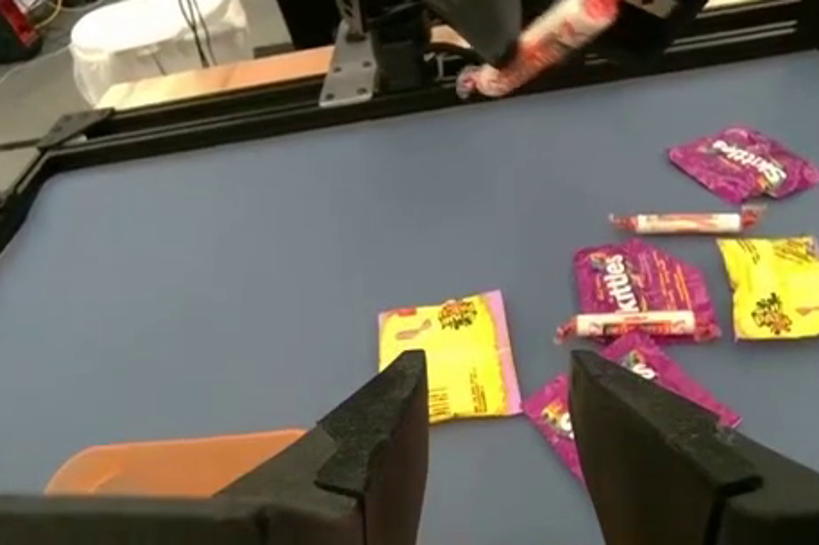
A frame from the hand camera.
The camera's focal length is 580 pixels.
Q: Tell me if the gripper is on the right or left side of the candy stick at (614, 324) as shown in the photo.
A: Left.
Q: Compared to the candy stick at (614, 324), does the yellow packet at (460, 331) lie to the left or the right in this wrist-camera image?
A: Left.
